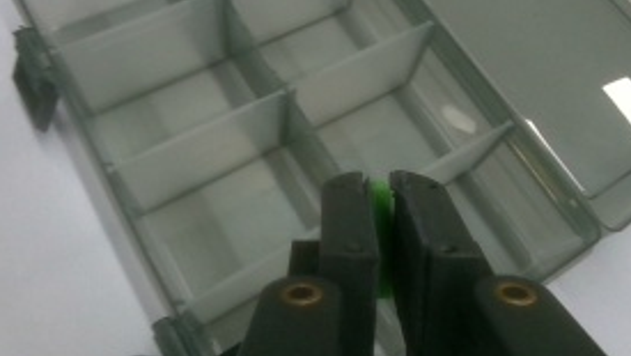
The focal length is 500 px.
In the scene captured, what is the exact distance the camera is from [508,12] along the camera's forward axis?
243 mm

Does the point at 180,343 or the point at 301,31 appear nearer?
the point at 180,343

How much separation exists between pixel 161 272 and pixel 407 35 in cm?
12.4

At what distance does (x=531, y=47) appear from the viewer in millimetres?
236

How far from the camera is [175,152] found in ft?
0.535

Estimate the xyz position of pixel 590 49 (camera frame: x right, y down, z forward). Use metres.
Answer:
(0.135, -0.063, 0.238)

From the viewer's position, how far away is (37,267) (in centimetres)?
18.0

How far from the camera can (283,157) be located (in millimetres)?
203

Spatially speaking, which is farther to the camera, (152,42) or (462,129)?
(462,129)

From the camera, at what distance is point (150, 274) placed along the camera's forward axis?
0.599 feet

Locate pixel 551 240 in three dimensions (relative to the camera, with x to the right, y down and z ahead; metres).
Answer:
(0.097, 0.025, 0.200)

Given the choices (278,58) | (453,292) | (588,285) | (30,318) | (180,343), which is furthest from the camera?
(278,58)

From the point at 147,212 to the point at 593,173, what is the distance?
184mm

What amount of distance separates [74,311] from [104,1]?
0.130 m

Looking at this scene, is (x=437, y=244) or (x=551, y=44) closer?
(x=437, y=244)

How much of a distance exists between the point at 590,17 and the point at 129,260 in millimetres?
243

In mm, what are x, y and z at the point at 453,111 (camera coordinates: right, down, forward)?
(61, -29, 218)

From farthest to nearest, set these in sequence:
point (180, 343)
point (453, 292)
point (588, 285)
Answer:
point (588, 285) > point (180, 343) > point (453, 292)

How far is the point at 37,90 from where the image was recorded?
180 millimetres

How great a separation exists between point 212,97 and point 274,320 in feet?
0.529

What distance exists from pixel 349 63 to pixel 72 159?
0.373 ft

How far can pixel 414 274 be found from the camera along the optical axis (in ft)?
0.262

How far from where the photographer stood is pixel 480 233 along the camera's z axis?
0.652 ft
